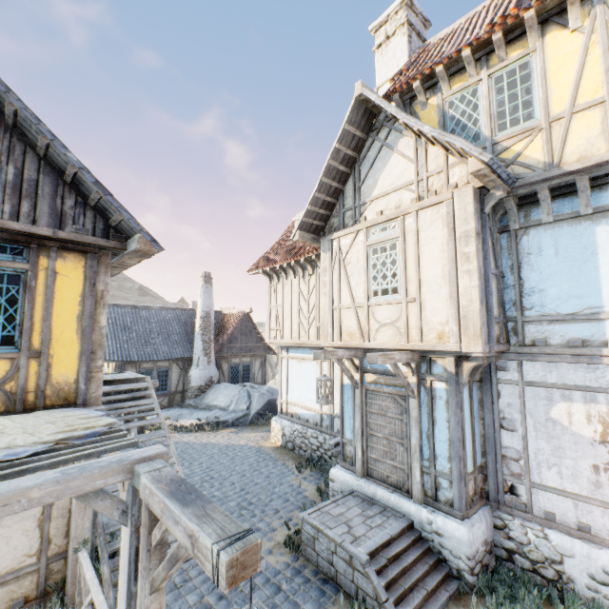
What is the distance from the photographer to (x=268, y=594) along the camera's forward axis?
5.08m

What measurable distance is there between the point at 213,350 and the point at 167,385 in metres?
3.10

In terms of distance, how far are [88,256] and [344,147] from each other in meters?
6.16

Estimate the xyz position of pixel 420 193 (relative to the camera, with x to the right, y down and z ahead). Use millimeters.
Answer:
(2484, -2382, 6543)

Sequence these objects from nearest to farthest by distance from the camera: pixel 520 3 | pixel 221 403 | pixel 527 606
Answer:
1. pixel 527 606
2. pixel 520 3
3. pixel 221 403

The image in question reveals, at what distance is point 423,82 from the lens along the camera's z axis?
6762mm

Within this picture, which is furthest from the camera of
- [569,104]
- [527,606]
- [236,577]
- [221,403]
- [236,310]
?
[236,310]

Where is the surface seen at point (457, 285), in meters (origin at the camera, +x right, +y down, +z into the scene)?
(2.81, -0.34, 5.60)

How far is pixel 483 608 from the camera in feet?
15.5

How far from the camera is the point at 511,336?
5.92m

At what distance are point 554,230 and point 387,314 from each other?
3.36 metres

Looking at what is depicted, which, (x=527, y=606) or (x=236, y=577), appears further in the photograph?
(x=527, y=606)

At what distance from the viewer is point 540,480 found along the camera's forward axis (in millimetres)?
5457

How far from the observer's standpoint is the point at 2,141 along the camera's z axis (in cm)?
468

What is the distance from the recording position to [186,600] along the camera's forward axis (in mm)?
4953

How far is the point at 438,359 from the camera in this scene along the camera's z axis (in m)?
6.01

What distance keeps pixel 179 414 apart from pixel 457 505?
13.3m

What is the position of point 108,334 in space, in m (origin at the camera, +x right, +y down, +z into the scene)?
(-10.25, 1.57, 15.97)

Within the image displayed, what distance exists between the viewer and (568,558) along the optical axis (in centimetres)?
496

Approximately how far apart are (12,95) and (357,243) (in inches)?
256

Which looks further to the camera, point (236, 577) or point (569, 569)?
point (569, 569)

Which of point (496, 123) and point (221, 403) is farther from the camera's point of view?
point (221, 403)

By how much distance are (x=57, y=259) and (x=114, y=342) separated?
40.0ft
